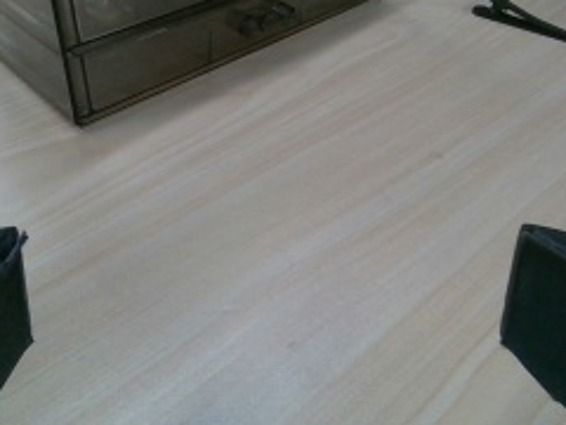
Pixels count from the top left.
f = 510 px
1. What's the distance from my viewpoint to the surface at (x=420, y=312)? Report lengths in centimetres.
The depth is 18.3 cm.
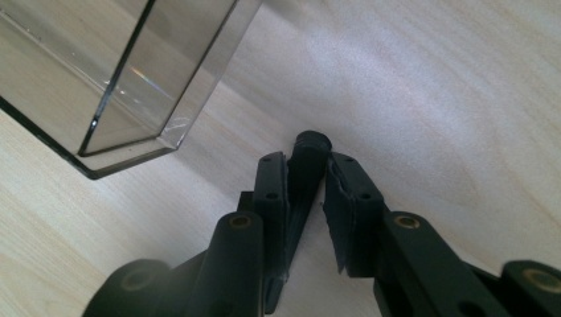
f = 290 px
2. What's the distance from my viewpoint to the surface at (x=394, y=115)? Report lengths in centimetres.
The depth is 10.1 cm.
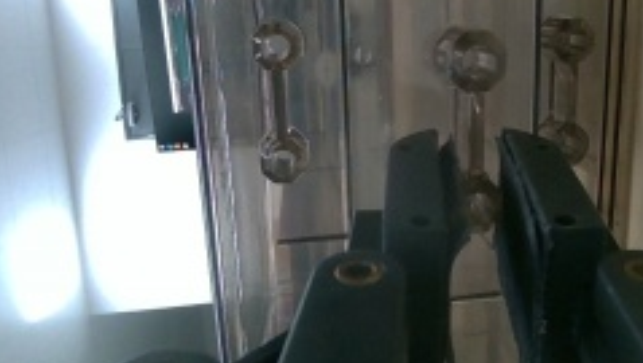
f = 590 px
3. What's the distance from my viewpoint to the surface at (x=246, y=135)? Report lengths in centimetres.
The depth is 14.1 cm.
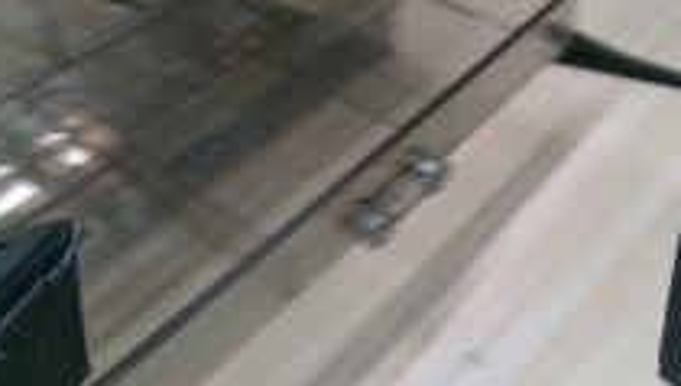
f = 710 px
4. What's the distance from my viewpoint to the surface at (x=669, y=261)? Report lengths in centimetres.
The depth is 22.7 cm.
